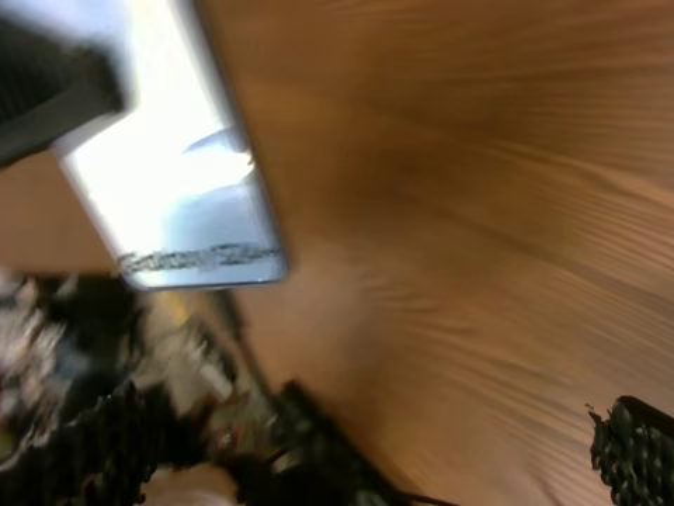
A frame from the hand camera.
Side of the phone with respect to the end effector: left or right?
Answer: left
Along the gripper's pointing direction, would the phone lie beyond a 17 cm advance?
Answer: No.
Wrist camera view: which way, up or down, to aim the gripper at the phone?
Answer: up
